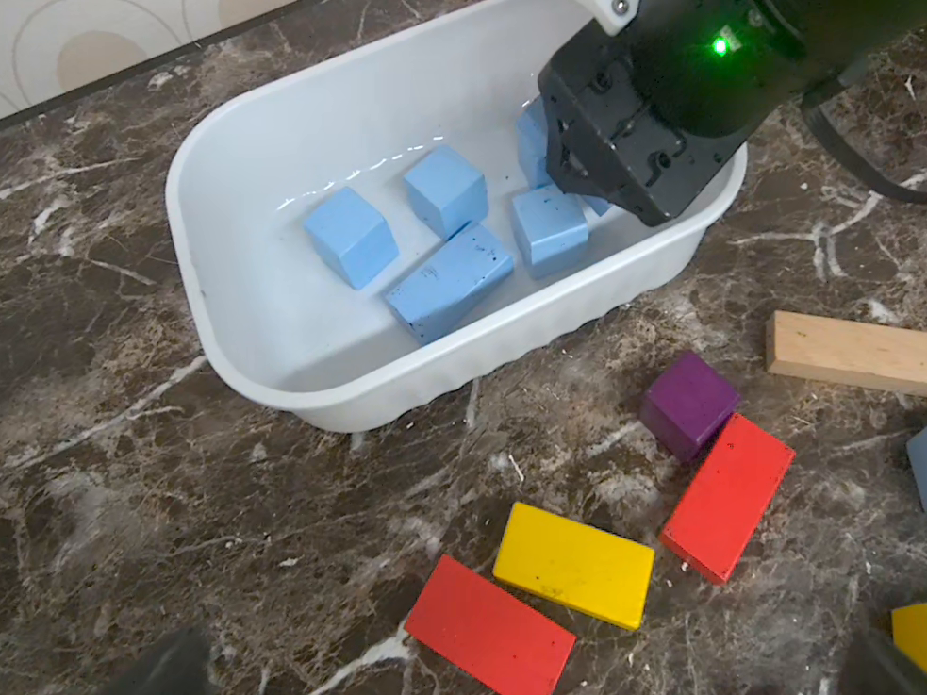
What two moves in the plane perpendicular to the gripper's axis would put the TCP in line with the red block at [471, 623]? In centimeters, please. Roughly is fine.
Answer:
2 cm left, 12 cm down
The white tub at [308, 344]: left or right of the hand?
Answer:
Left
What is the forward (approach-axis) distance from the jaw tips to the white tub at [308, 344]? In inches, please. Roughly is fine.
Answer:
Approx. 8 in
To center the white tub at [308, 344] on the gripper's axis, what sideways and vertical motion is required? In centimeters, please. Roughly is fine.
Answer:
11 cm left, 7 cm down
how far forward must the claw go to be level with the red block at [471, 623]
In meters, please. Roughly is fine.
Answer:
Approx. 0.10 m
